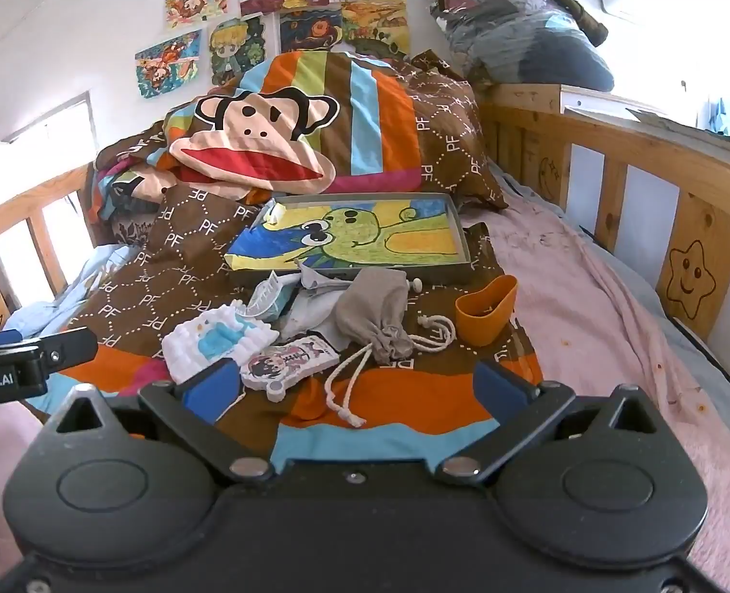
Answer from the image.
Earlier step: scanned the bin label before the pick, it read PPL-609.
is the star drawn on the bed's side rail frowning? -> No, it's smiling.
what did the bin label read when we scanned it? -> The bin label read PPL-609.
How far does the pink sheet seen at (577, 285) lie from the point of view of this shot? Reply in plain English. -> Estimated at 41.0cm.
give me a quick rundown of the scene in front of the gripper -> The gripper faces a wooden-framed bed with a brown patterned blanket with bright stripes and a cartoon monkey face. A drawstring pouch, an orange cup-like container, some cloths and a few small items sit on it in front of a tray with a painted cartoon picture. Colorful drawings are stuck on the wall behind, and a bulging plastic bag sits up at the right.
